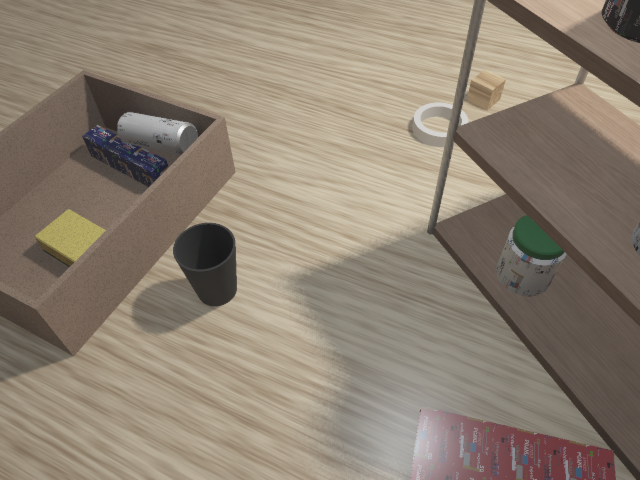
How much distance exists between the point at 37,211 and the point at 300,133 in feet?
1.557

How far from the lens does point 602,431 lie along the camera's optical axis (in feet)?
2.120

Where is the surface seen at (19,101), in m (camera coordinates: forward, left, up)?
(1.100, 0.610, 0.281)

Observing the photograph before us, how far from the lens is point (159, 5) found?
4.381 feet

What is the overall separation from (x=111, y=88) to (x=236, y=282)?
1.419ft

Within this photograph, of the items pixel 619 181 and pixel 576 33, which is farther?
pixel 619 181

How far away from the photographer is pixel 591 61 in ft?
1.542

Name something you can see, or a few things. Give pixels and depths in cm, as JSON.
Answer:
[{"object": "sponge", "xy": [68, 237], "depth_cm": 81.8}, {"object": "jar", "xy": [528, 259], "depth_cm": 70.1}]

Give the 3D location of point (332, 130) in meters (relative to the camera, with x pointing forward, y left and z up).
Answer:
(1.022, -0.024, 0.207)

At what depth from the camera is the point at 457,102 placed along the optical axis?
2.171ft

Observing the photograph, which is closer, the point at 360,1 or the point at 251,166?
the point at 251,166

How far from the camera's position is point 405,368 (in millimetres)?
714

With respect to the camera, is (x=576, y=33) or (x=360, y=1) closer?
(x=576, y=33)

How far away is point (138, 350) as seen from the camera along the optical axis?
0.739 m

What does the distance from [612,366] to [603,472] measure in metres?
0.140

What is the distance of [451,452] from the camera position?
0.627m

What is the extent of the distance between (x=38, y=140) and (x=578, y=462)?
3.031ft

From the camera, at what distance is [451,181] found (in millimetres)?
930
